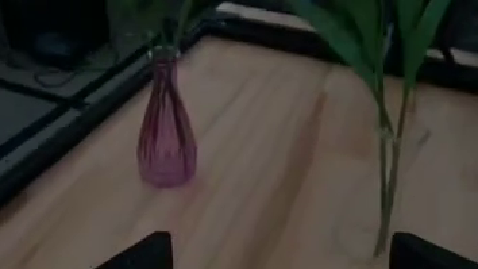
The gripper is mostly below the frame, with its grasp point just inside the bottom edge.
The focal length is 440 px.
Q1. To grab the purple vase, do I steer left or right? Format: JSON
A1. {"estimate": "left"}

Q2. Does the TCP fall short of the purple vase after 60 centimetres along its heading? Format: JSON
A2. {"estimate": false}

